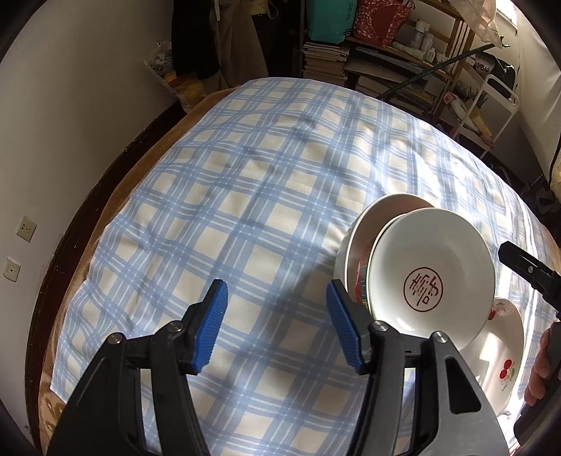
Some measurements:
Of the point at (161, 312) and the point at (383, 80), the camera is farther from the point at (383, 80).
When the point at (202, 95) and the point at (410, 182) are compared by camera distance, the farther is the point at (202, 95).
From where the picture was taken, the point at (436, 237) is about 12.9cm away.
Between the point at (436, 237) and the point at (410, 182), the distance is 14.3cm.
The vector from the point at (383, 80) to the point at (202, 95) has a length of 80.6cm.
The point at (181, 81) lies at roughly 70.6cm from the camera.
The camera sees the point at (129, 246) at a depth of 21.9cm.
